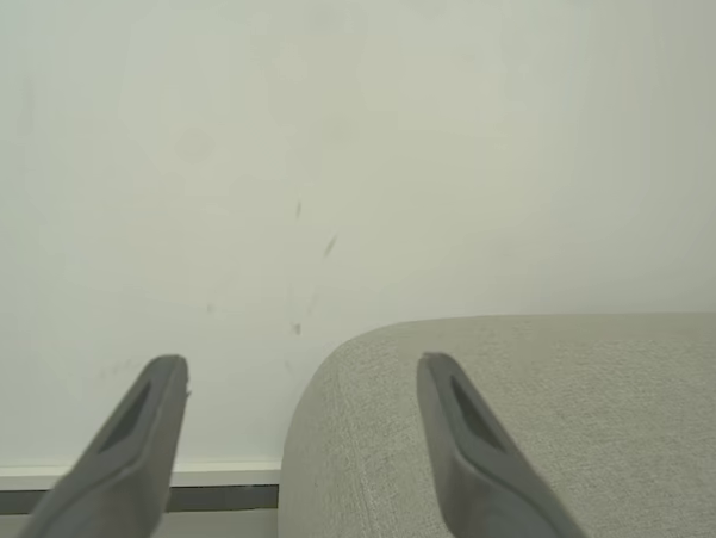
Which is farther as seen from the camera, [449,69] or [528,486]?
[449,69]

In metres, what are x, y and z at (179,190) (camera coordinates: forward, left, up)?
(0.535, 0.163, 0.071)

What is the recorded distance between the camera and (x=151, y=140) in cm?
51.8

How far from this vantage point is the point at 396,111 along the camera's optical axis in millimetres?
539

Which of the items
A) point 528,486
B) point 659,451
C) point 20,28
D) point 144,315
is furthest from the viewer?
point 144,315

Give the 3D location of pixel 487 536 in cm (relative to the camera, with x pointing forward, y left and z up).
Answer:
(7.8, -1.8, -3.7)

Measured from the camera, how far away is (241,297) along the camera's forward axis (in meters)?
0.578

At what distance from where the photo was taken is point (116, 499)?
0.077 metres

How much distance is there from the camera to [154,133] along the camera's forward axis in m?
0.516

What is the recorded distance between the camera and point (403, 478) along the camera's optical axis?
296mm

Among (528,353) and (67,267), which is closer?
(528,353)

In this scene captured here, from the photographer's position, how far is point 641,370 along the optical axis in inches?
14.61

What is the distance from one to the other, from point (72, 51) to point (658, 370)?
1.643 ft

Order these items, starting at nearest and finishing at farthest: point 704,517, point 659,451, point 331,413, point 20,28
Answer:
point 704,517 < point 659,451 < point 331,413 < point 20,28

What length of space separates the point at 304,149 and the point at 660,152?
0.338 meters

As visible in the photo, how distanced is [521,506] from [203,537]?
648 millimetres

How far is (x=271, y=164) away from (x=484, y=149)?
0.643ft

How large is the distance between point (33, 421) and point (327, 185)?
1.328ft

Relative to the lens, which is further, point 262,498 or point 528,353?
point 262,498

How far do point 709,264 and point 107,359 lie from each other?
25.22 inches

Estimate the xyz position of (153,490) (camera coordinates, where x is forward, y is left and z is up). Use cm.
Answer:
(8.5, 3.2, -3.4)

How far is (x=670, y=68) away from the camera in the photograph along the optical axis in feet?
1.827

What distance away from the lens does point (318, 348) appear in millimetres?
610
